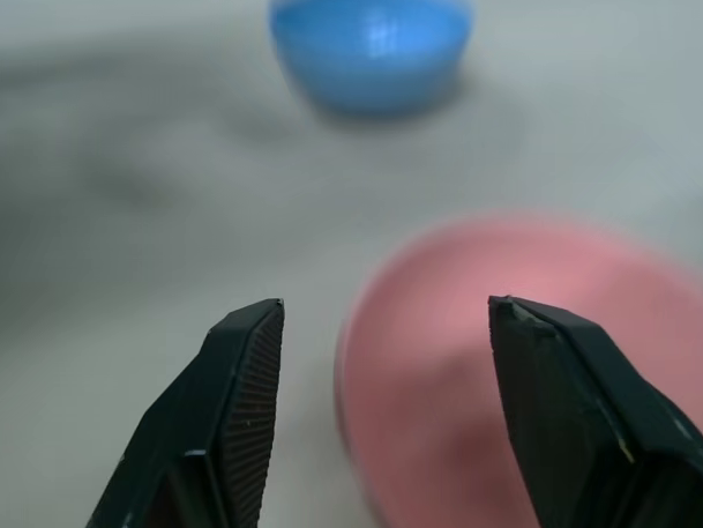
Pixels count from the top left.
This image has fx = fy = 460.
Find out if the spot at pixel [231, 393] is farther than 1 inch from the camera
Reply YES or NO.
YES
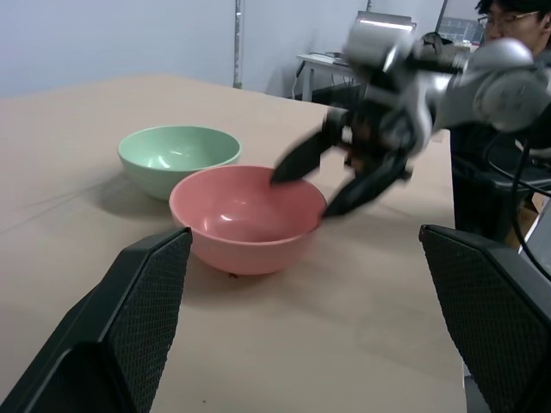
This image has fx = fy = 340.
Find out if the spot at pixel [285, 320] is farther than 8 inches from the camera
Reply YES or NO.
YES
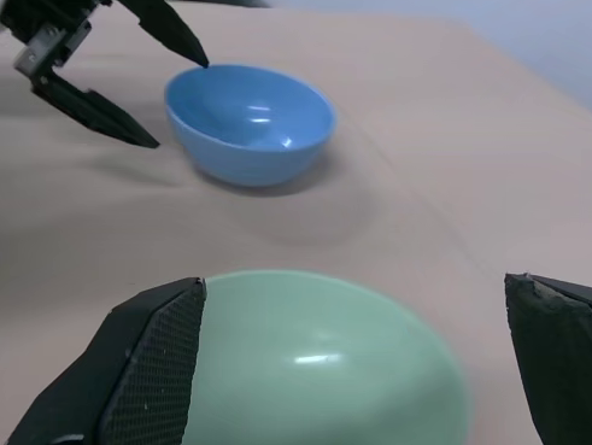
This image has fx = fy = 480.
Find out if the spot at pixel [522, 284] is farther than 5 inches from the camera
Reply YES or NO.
NO
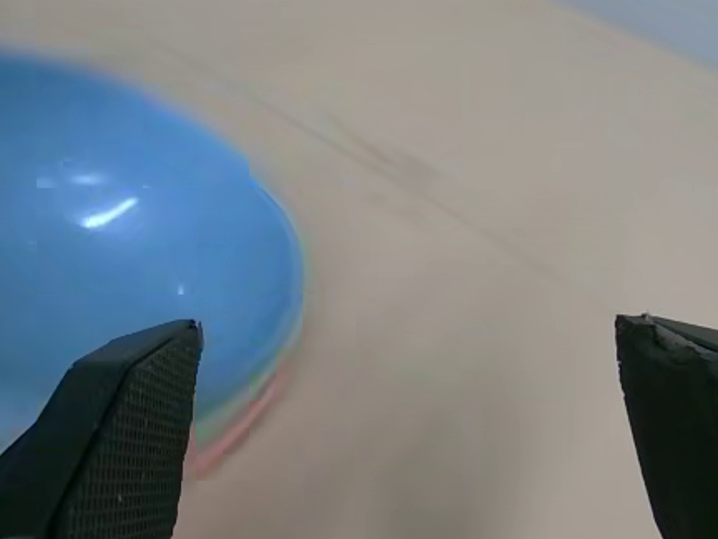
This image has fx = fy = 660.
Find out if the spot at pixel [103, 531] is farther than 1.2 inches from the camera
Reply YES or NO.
YES
